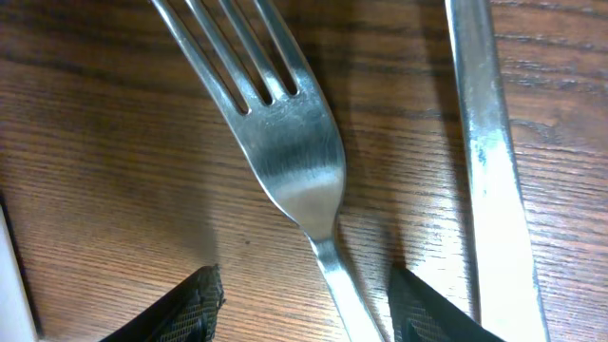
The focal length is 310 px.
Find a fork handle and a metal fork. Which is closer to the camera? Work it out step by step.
Fork handle: pixel (359, 324), depth ≈ 10.4 cm
Metal fork: pixel (286, 133), depth ≈ 8.1 cm
Comparison: 8.1 < 10.4
Closer: metal fork
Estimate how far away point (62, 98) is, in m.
0.09
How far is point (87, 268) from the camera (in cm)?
11.6
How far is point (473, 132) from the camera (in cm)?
7.8
